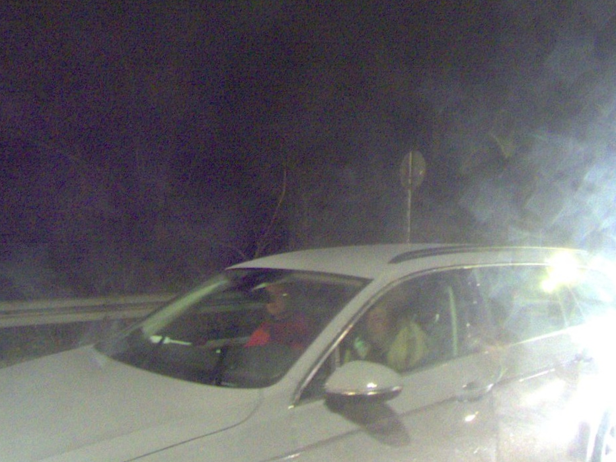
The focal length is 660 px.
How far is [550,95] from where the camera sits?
81.4ft

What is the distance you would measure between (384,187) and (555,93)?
7.50 m

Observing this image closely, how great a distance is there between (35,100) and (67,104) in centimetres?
195

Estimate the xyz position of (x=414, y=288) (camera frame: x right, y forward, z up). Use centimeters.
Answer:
(51, 313, -27)

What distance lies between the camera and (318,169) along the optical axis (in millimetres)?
16414

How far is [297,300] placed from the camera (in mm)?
3576

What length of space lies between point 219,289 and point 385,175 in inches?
812

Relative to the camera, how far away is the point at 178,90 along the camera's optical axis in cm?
1672

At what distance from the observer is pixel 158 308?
11.7 ft

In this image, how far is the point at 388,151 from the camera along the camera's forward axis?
23.4 meters

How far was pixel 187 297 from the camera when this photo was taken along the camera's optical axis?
11.8 feet

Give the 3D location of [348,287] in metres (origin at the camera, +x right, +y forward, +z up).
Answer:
(0.19, 2.97, -0.25)

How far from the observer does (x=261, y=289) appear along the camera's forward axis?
9.90 ft

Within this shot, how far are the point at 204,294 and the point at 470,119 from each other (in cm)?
2115

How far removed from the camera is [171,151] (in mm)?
17762

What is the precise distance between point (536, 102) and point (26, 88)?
1936 centimetres

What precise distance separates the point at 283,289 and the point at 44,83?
13337 millimetres

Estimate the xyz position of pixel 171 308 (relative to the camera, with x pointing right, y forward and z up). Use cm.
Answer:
(-73, 350, -40)
